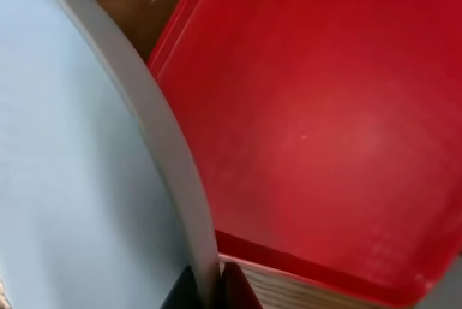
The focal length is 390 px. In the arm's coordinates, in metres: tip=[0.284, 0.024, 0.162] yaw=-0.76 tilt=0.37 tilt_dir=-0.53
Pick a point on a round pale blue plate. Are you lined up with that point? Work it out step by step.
Round pale blue plate: pixel (71, 154)
Spot straight below the gripper: (118, 102)
Offset right in the image ~ -0.029 m
Offset up in the image ~ 0.019 m (measured parallel to the ground, though from here the point appears below the landing spot)
Image right, in the arm's axes = (cos(yaw), sin(yaw)) = (cos(-0.76), sin(-0.76)) = (0.725, -0.689)
Image up, in the arm's axes = (-sin(yaw), cos(yaw)) = (0.689, 0.725)
Move = offset right * image right + offset up * image up = -0.029 * (0.725, -0.689) + 0.019 * (0.689, 0.725) = (-0.008, 0.034) m
New position = tip + move = (0.284, 0.024) + (-0.008, 0.034) = (0.276, 0.058) m
Distance to move = sqrt((-0.008)**2 + 0.034**2) = 0.035 m
Lined up (within 0.02 m)? 0.035 >= 0.02, so no
